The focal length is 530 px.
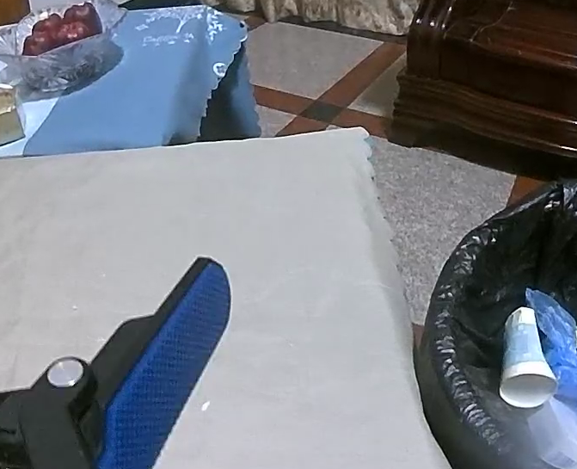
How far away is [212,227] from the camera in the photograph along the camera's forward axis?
55.1 centimetres

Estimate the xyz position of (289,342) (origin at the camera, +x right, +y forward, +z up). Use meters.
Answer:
(-0.002, 0.435, -0.089)

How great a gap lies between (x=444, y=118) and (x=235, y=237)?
1031mm

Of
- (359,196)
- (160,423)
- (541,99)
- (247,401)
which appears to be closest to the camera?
(160,423)

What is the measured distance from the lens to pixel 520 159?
142.4cm

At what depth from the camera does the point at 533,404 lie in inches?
16.96

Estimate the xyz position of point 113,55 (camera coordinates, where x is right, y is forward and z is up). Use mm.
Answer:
(-334, 896, 301)

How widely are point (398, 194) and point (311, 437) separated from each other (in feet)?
3.45

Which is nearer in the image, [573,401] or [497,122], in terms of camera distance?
[573,401]

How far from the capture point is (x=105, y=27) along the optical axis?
0.83 metres

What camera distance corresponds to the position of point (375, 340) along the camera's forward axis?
1.406ft

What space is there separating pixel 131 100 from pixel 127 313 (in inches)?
16.32

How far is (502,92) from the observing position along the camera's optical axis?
49.46 inches

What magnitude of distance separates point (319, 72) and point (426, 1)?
673mm

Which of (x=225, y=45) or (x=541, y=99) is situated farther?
(x=541, y=99)

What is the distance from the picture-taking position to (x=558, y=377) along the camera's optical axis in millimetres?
433

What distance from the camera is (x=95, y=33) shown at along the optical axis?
80.9cm

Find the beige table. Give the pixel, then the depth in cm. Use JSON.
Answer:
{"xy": [7, 244], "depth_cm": 54.5}
